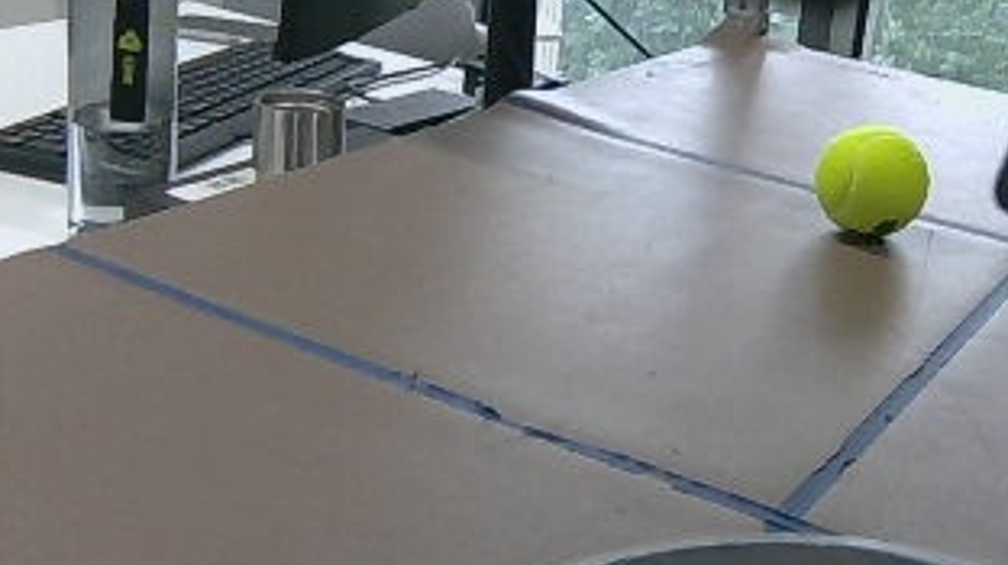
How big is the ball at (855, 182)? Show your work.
Physical size ≈ 6.6 cm
Endpoints: (815, 182), (928, 182)
Apparent size = 928 − 815 = 113 px
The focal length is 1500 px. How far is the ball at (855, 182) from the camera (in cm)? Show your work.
Distance from the camera = focal length × physical size ÷ apparent size = 1500 × 6.6 ÷ 113 = 87.6 cm
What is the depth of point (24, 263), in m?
0.720
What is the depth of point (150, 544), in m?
0.510
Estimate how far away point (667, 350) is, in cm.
71.8
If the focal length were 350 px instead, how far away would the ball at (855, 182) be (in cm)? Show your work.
Distance from the camera = focal length × physical size ÷ apparent size = 350 × 6.6 ÷ 113 = 20.4 cm
